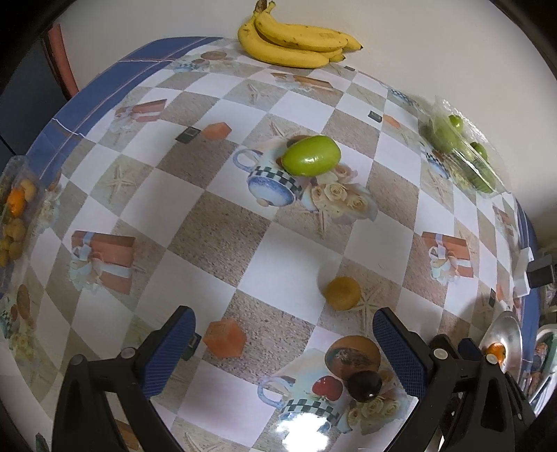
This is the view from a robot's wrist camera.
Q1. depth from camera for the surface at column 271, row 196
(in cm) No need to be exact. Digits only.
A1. 18

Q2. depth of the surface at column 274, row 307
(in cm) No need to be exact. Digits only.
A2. 16

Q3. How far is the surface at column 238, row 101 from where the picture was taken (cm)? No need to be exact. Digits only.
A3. 22

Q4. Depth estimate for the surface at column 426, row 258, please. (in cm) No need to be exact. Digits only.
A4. 19

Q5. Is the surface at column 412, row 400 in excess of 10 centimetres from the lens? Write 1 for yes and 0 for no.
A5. 1

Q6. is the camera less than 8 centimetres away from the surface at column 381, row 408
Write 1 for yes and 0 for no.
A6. 0

